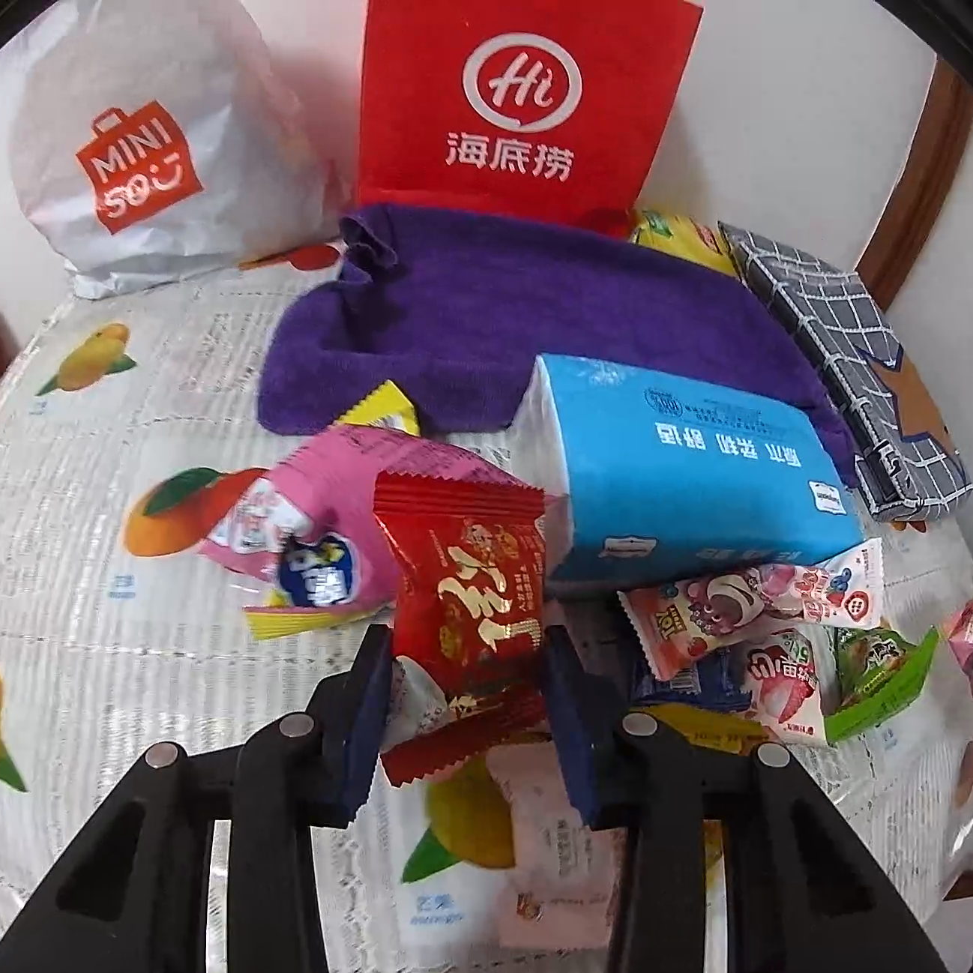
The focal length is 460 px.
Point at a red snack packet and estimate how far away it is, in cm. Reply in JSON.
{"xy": [467, 543], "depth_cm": 11.0}
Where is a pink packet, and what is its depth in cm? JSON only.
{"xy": [305, 529], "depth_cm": 12.3}
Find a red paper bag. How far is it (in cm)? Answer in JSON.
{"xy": [513, 140], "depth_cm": 25.0}
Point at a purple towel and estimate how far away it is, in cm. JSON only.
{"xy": [442, 302], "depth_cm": 27.5}
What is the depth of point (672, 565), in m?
0.146
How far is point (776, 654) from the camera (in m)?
0.154
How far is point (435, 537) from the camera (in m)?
0.107
